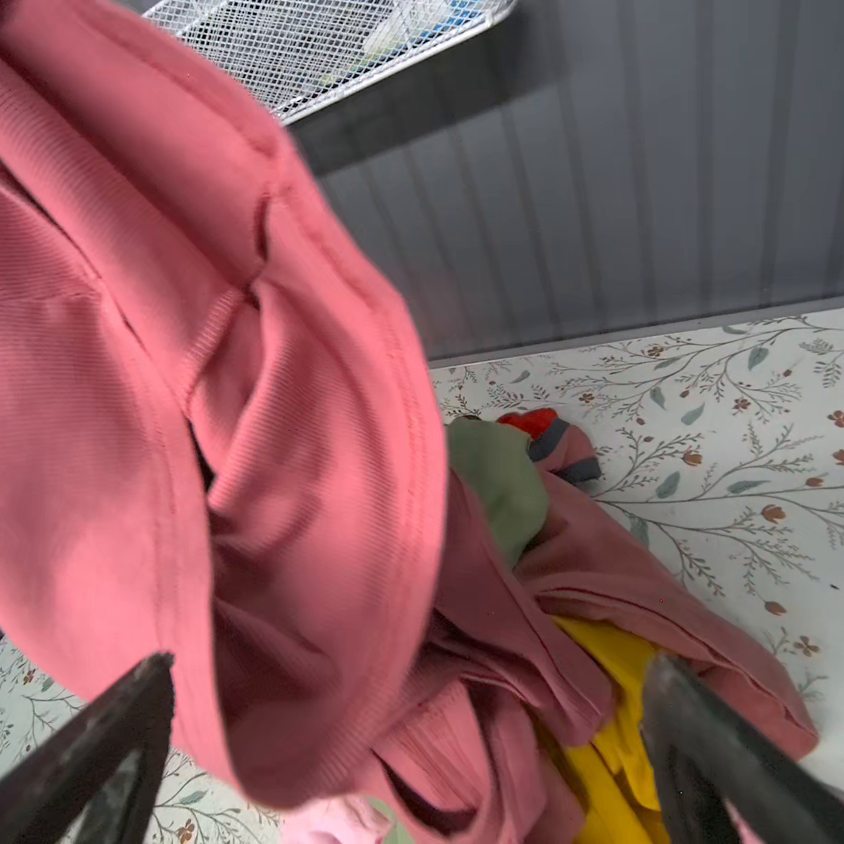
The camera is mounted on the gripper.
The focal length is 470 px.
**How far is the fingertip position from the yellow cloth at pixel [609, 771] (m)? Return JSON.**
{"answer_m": 0.243}

